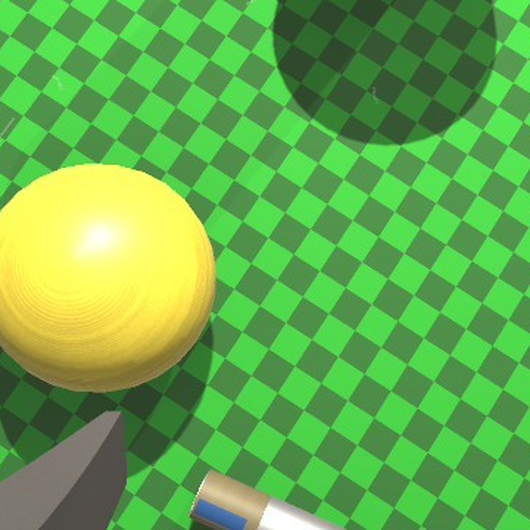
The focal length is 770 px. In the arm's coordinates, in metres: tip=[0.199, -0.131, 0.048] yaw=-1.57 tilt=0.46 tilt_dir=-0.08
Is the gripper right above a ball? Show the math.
Ball: pixel (96, 277)
Going straight down, the gripper lands at: (371, 417)
Error right in the picture ≈ -0.068 m
Error up in the picture ≈ 0.032 m
Picture right, in the arm's axes = (cos(yaw), sin(yaw)) = (cos(-1.57), sin(-1.57)) = (0.001, -1.000)
Picture up, in the arm's axes = (-sin(yaw), cos(yaw)) = (1.000, 0.001)
Move = error right · picture right + error up · picture up = -0.068 · (0.001, -1.000) + 0.032 · (1.000, 0.001) = (0.032, 0.068) m
New position = tip + move = (0.199, -0.131) + (0.032, 0.068) = (0.231, -0.063) m
Length of the move = √(0.032² + 0.068²) = 0.075 m
Lined up (within 0.02 m)? 0.075 ≥ 0.02, so no
